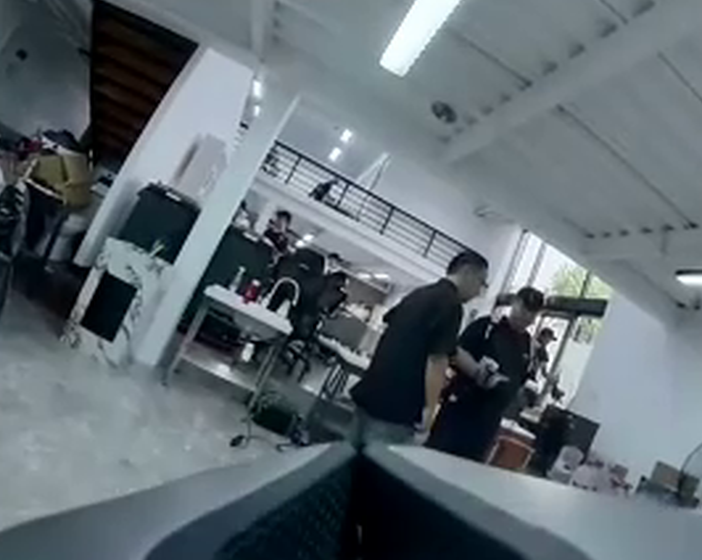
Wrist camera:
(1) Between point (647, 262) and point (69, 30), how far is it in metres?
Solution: 6.91 metres.
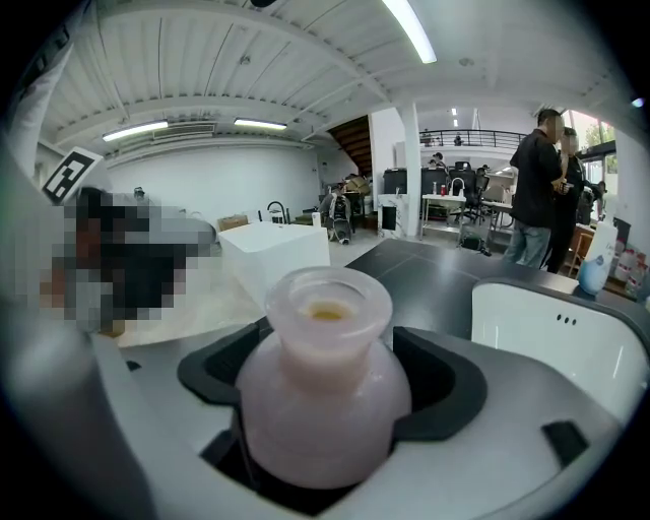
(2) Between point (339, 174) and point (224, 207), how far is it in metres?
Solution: 4.12 metres.
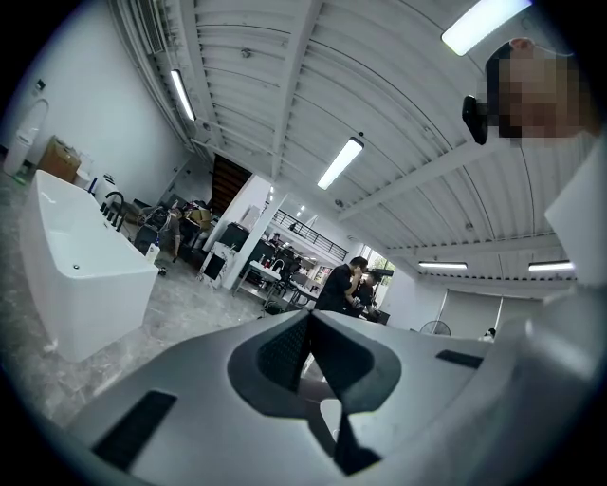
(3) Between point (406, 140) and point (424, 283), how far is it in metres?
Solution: 4.52 metres.
